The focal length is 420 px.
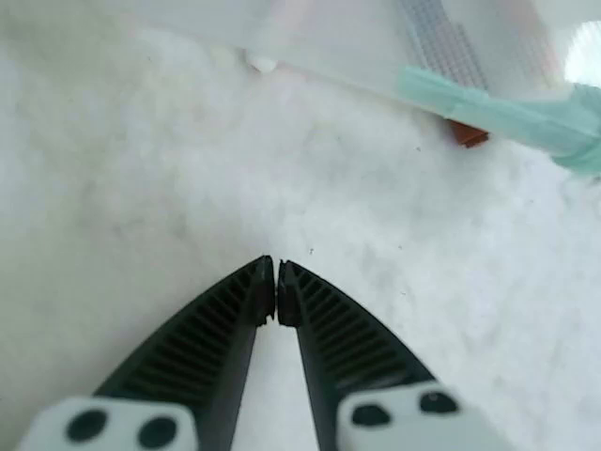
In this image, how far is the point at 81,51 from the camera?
0.530 ft

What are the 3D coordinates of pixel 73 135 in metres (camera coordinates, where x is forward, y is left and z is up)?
(0.157, 0.087, 0.033)

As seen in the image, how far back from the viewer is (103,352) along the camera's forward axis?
0.489 ft

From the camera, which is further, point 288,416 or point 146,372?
point 288,416

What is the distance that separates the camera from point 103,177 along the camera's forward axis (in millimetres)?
156

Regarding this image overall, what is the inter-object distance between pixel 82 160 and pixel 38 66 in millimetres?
40

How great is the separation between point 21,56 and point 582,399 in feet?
0.952

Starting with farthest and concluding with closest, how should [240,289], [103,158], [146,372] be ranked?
[103,158], [240,289], [146,372]

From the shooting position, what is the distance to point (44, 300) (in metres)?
0.149

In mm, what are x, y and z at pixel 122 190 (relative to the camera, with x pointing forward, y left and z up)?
(156, 69, 13)

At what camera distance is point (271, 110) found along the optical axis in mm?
168

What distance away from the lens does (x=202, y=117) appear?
16.4cm

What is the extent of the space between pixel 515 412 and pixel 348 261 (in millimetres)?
115

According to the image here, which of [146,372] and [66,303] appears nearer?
[146,372]

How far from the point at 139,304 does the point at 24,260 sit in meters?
0.042

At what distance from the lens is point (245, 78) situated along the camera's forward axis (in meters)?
0.169

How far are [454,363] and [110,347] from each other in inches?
5.65

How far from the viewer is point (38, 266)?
15.0 centimetres

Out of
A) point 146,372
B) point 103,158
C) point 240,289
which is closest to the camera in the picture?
point 146,372

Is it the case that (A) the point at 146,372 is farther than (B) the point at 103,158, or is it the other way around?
(B) the point at 103,158

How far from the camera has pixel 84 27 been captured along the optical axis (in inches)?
6.40

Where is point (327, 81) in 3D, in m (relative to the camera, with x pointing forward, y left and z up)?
(0.175, -0.007, 0.060)

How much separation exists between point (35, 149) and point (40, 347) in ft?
0.231
